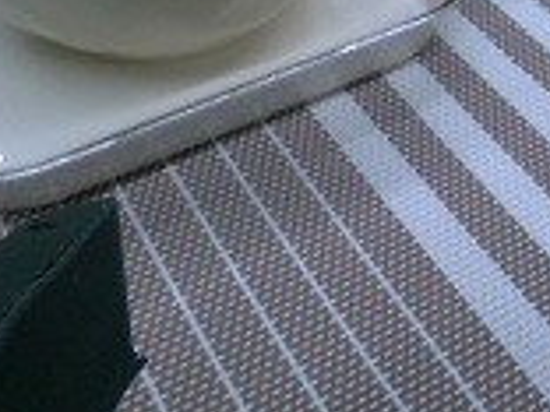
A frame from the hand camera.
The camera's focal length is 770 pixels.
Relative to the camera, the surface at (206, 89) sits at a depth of 19 centimetres.
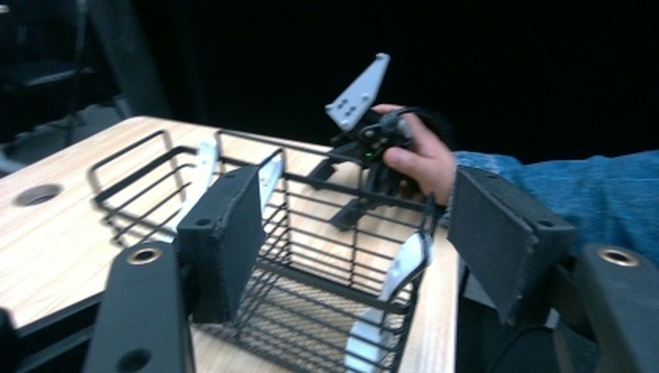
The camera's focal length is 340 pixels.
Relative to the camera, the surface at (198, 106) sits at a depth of 148 centimetres.
